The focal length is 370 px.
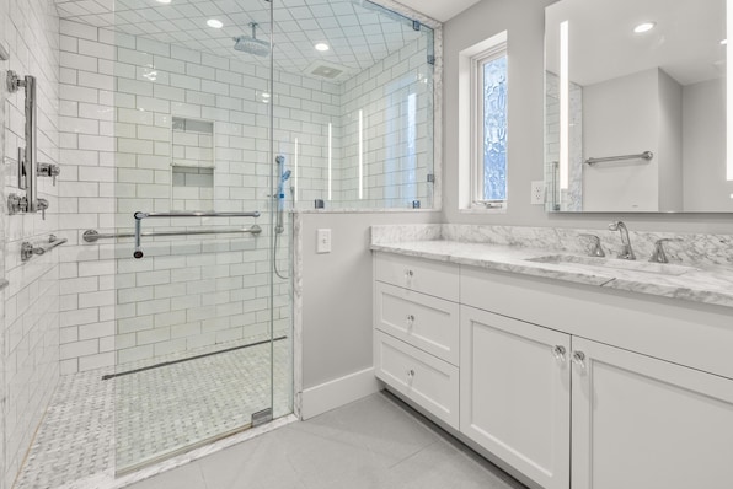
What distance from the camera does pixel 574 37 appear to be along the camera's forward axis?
5.61 ft

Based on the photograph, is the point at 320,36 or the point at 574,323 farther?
the point at 320,36

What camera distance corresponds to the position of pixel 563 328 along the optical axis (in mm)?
1192

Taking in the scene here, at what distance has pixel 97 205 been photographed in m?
2.44

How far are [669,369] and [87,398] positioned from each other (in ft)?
8.93

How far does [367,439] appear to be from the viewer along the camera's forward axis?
175 cm

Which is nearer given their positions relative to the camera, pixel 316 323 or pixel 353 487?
pixel 353 487

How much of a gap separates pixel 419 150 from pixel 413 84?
1.41ft

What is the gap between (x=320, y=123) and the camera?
219cm

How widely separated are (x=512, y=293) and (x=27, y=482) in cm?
202

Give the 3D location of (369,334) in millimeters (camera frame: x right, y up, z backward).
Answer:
(19, -528, -2163)

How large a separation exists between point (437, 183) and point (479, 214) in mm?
394

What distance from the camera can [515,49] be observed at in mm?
1991

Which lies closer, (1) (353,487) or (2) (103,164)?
(1) (353,487)

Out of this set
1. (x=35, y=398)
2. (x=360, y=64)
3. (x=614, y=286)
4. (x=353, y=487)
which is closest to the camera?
(x=614, y=286)

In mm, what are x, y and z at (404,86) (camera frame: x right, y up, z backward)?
(242, 1017, -2370)

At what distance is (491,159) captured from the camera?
91.0 inches

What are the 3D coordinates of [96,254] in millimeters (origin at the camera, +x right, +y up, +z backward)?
(-1787, -69, -2483)

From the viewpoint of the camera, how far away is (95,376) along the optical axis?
7.96ft

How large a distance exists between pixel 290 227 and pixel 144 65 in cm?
98

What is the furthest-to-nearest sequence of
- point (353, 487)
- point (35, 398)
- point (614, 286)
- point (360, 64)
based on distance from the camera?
1. point (360, 64)
2. point (35, 398)
3. point (353, 487)
4. point (614, 286)

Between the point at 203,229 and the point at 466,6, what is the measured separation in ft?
6.62

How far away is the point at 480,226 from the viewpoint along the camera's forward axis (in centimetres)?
220
